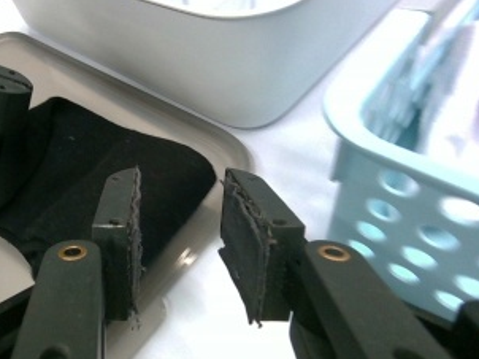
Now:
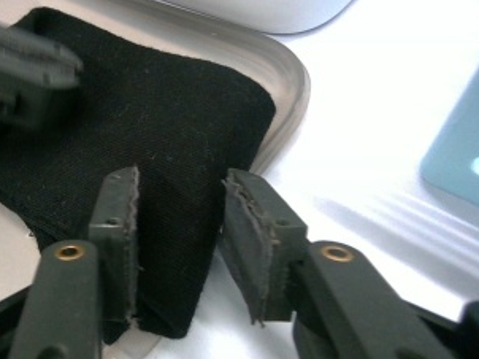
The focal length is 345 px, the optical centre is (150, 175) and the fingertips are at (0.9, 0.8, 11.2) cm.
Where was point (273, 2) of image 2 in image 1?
[226, 105]
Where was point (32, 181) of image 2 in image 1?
[37, 221]
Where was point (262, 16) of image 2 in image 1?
[221, 113]
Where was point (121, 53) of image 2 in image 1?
[110, 130]
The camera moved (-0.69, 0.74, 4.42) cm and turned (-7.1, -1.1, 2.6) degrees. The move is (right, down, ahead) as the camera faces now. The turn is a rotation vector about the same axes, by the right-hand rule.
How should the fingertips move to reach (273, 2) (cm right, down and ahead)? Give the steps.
Match in image 1: (226, 105)
Lens distortion: small
Without the rotation = (226, 105) rotated by (7.1, 1.1, -2.6) degrees = (231, 55)
Shift in y = 55 - 2 = 53 px
Pixels from centre = 55 - 175 = -120 px
Depth = (focal length * move down - pixels from centre * move ahead) / shift = (345 * 0.74 - (-120) * 4.42) / 53 = (255.3 - (-530.4)) / 53 = 785.7 / 53 = 14.8 cm
Right of the camera = (x - centre x) * depth / focal length = (273 - 150) * 14.8 / 345 = 5.3 cm
Down from the camera = (y - centre y) * depth / focal length = (2 - 175) * 14.8 / 345 = -7.4 cm
Offset = (right, down, depth) - fingertips = (5.3, -7.4, 14.8) - (0.9, 0.8, 11.2) = (4.4, -8.2, 3.6) cm
Would the fingertips close on that exact spot? no
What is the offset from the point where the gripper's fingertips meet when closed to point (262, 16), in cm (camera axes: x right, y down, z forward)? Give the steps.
Match in image 1: (221, 113)
Lens distortion: small
Without the rotation = (221, 113) rotated by (7.1, 1.1, -2.6) degrees = (226, 64)
Shift in y = 64 - 16 = 48 px
Pixels from centre = 64 - 175 = -111 px
Depth = (focal length * move down - pixels from centre * move ahead) / shift = (345 * 0.74 - (-111) * 4.42) / 48 = (255.3 - (-490.62)) / 48 = 745.92 / 48 = 15.5 cm
Right of the camera = (x - centre x) * depth / focal length = (262 - 150) * 15.5 / 345 = 5.0 cm
Down from the camera = (y - centre y) * depth / focal length = (16 - 175) * 15.5 / 345 = -7.1 cm
Offset = (right, down, depth) - fingertips = (5.0, -7.1, 15.5) - (0.9, 0.8, 11.2) = (4.1, -7.9, 4.3) cm
Would the fingertips close on that exact spot? no
